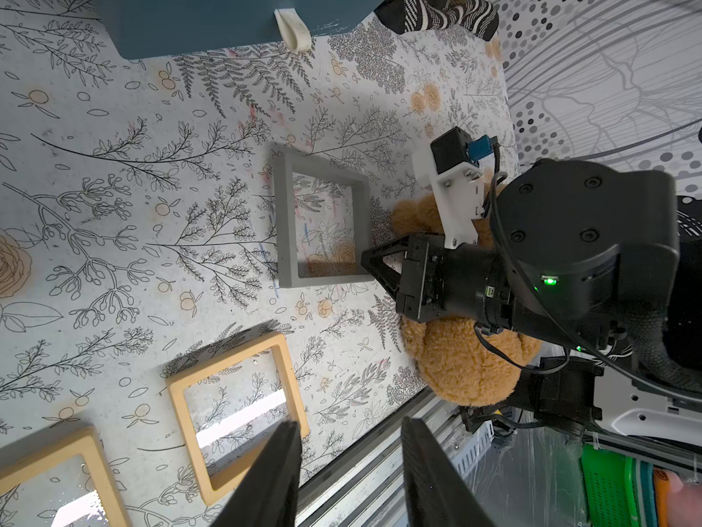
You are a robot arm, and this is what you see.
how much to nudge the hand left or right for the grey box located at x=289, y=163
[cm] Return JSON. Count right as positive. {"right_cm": -5.5}
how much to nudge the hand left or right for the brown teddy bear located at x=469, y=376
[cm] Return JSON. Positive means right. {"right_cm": 13.6}
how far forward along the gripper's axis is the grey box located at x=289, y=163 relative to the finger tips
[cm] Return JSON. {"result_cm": 23.5}
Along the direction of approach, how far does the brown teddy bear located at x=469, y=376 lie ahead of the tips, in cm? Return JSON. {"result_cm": 17.9}
